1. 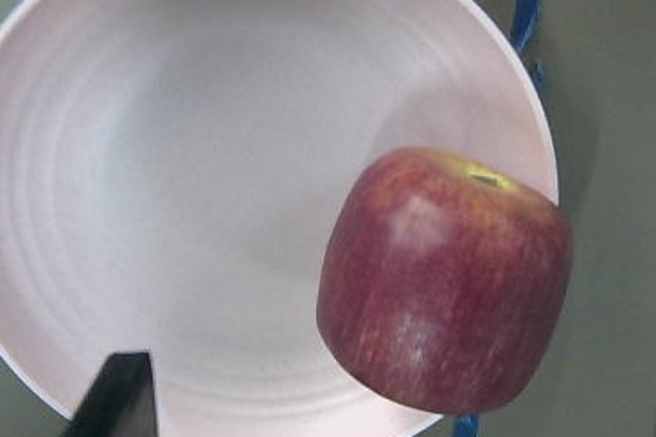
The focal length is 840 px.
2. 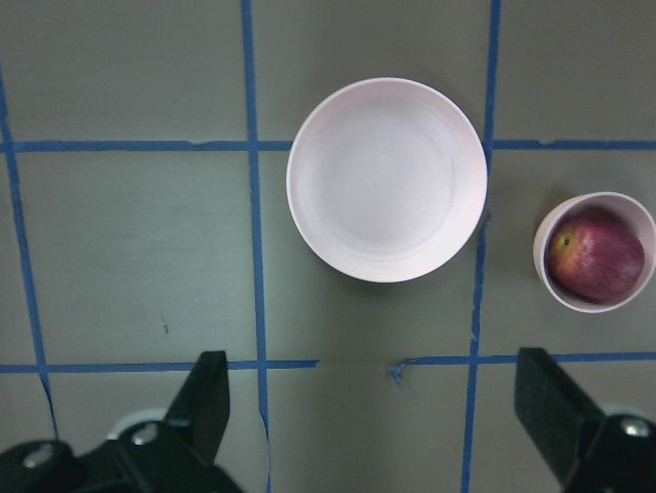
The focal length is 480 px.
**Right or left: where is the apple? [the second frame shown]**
right

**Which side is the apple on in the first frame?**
right

